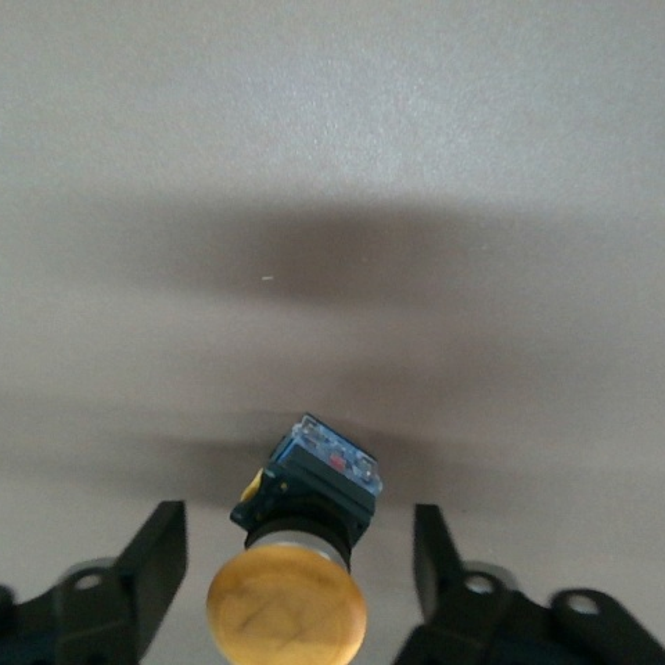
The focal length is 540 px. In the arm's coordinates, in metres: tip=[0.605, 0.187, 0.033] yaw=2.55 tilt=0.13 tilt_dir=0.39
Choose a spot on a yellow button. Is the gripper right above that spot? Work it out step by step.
Yellow button: at (287, 604)
Going straight down, the gripper lands at: (303, 529)
Gap right in the image ≈ 0.001 m
Gap up in the image ≈ 0.006 m, after correcting for the viewing angle (in raw pixels, the point is below the landing spot)
Image right, in the arm's axes = (cos(yaw), sin(yaw)) = (cos(2.55), sin(2.55)) = (-0.830, 0.558)
Image up, in the arm's axes = (-sin(yaw), cos(yaw)) = (-0.558, -0.830)
Move = gap right × image right + gap up × image up = 0.001 × (-0.830, 0.558) + 0.006 × (-0.558, -0.830) = (-0.004, -0.004) m
Target = tip + move = (0.605, 0.187) + (-0.004, -0.004) = (0.601, 0.183) m
Length of the move = √((-0.004)² + (-0.004)²) = 0.006 m
Lined up (within 0.02 m)? 0.006 < 0.02, so yes
